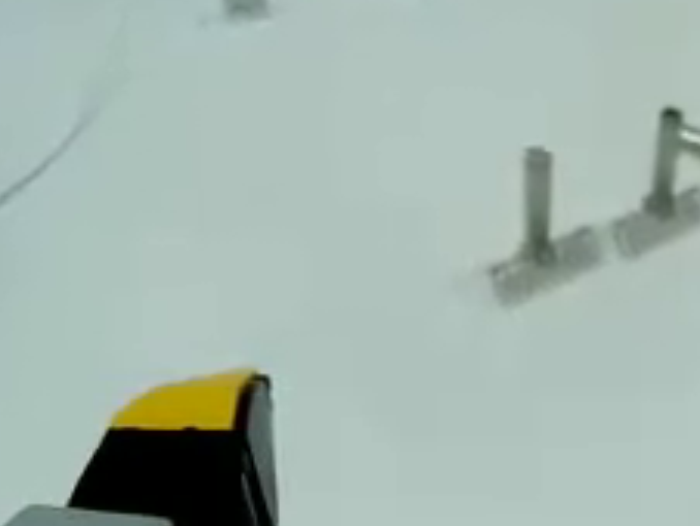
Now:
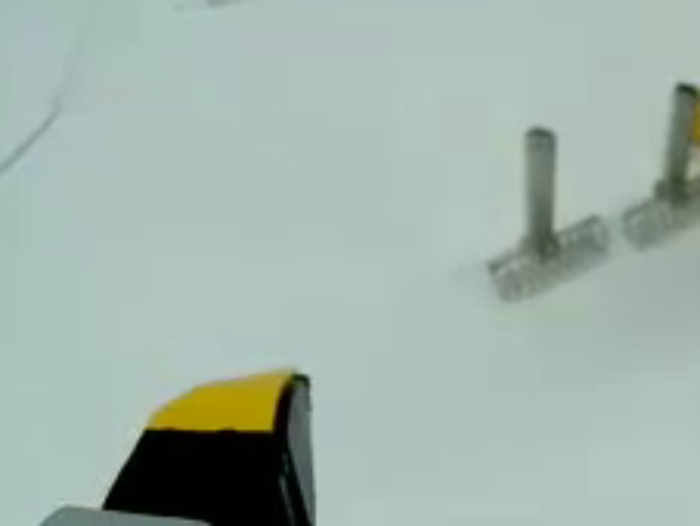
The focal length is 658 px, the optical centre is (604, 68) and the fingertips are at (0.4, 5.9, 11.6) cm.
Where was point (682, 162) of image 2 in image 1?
[669, 179]
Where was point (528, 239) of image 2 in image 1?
[525, 248]
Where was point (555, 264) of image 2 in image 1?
[551, 270]
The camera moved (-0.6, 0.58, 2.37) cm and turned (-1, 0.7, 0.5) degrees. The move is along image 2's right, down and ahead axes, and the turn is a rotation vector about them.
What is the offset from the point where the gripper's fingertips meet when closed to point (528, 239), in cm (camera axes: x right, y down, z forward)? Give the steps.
Match in image 1: (525, 248)
Lens distortion: small
Corrected for the turn = (525, 248) rotated by (1, -0.7, -0.5) degrees = (519, 237)
Parallax in x = 519 - 528 = -9 px, too small to triangulate
Estimated depth ~ 26.4 cm
Right of the camera ~ -3.2 cm
Down from the camera ~ 7.1 cm
Offset = (right, down, depth) - fingertips = (-3.2, 7.1, 26.4) - (0.4, 5.9, 11.6) = (-3.6, 1.2, 14.8) cm
Between the fingers? no
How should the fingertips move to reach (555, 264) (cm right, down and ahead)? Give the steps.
Match in image 1: (551, 270)
Lens distortion: small
Corrected for the turn = (551, 270) rotated by (1, -0.7, -0.5) degrees = (545, 258)
Parallax in x = 545 - 555 = -10 px
Pixels from centre = 545 - 604 = -59 px
Depth = (focal length * move right - pixels from centre * move ahead) / parallax = (658 * (-0.6) - (-59) * 2.37) / (-10) = (-394.8 - (-139.83)) / (-10) = -254.97 / (-10) = 25.5 cm
Right of the camera ~ -2.0 cm
Down from the camera ~ 7.9 cm
Offset = (right, down, depth) - fingertips = (-2.0, 7.9, 25.5) - (0.4, 5.9, 11.6) = (-2.4, 2.0, 13.9) cm
Between the fingers? no
